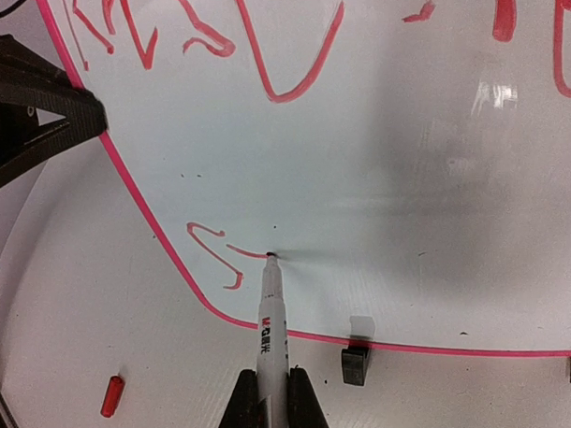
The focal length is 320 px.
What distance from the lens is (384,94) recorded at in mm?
84

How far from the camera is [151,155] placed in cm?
12.6

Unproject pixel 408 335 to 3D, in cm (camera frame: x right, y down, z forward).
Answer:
(6.8, 6.6, 16.1)

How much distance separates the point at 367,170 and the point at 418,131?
0.87 inches

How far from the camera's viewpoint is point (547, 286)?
0.107m

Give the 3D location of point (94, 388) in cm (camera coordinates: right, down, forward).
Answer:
(-18.8, 17.2, 24.7)

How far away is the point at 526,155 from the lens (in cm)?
7.9

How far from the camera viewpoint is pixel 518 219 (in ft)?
0.307

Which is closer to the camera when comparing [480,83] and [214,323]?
[480,83]

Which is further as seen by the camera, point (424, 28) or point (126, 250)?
point (126, 250)

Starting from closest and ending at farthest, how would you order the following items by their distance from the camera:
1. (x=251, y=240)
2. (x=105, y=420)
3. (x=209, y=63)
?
(x=209, y=63), (x=251, y=240), (x=105, y=420)

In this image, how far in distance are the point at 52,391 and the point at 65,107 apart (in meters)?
0.336

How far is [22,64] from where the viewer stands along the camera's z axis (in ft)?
0.333

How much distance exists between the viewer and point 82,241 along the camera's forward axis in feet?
1.084

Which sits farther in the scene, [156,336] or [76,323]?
[76,323]

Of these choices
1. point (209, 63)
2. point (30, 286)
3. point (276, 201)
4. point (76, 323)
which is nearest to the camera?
point (209, 63)

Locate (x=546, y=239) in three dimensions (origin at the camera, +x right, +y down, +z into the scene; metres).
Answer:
(0.098, 0.009, 0.094)

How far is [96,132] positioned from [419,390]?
0.231 metres

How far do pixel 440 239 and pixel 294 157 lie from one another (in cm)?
6.2

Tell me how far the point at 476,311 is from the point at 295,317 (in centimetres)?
10.0

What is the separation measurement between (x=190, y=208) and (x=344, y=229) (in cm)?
6.9

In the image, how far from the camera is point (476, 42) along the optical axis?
65mm

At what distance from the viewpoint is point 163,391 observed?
0.228 metres
